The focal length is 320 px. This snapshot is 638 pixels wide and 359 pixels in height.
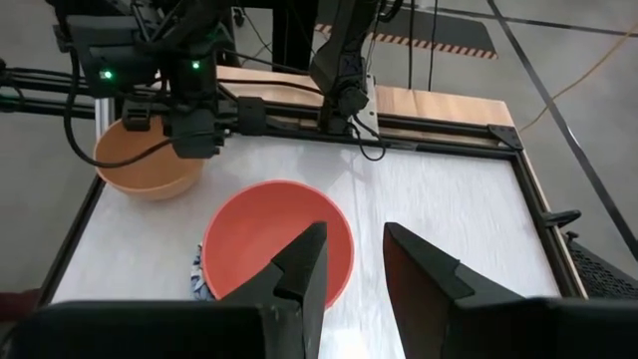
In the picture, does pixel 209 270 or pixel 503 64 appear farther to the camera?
pixel 503 64

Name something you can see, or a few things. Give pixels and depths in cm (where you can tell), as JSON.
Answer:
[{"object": "red bowl", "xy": [277, 239], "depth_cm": 40.0}, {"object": "orange bowl", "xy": [145, 165]}]

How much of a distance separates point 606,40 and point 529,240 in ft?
11.48

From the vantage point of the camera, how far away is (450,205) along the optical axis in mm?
581

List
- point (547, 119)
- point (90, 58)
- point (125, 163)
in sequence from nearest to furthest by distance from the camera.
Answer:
1. point (90, 58)
2. point (125, 163)
3. point (547, 119)

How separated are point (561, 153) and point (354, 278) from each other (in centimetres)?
209.4

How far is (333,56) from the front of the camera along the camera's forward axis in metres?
0.48

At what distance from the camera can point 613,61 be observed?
107.74 inches

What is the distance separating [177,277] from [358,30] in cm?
42.2

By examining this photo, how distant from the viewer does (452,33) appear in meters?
2.54

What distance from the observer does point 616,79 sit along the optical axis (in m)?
2.59

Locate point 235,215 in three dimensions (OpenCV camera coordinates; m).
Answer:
(-0.097, 0.039, 0.369)

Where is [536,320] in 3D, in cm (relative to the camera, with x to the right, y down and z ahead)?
(2.6, 1.7, 3.8)

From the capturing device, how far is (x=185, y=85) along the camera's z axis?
1.154ft

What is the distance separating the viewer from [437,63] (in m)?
2.31

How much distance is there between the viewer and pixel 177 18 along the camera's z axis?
0.30 metres

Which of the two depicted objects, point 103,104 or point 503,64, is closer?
point 103,104

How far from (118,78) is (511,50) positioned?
3001 millimetres
